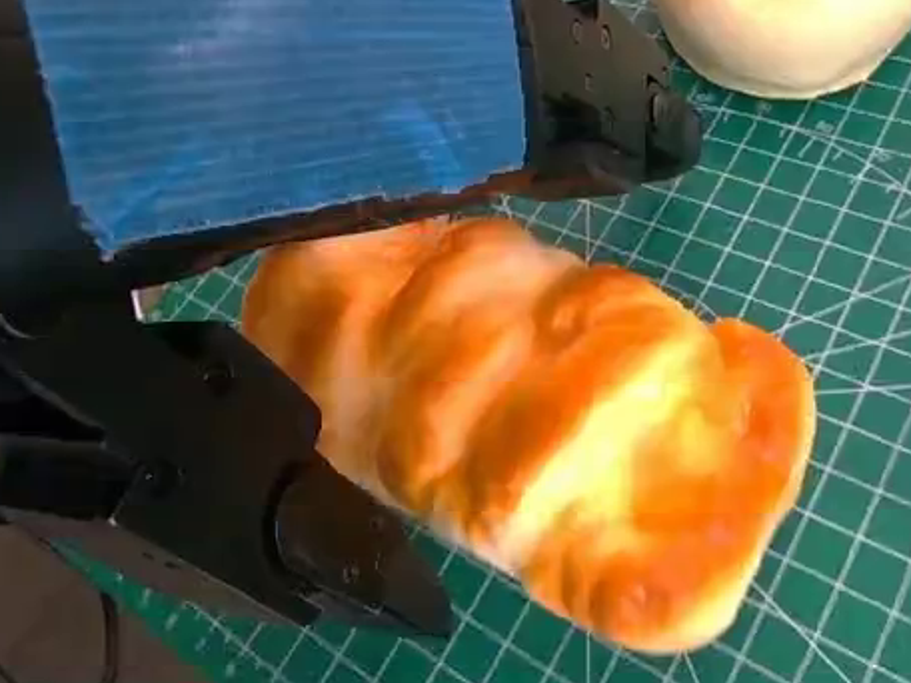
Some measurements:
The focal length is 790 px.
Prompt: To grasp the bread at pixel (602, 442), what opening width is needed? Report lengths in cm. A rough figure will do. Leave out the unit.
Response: 5

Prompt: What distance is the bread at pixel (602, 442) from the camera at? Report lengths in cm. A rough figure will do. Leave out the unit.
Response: 12

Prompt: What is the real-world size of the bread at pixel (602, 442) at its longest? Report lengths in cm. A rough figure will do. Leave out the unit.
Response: 11

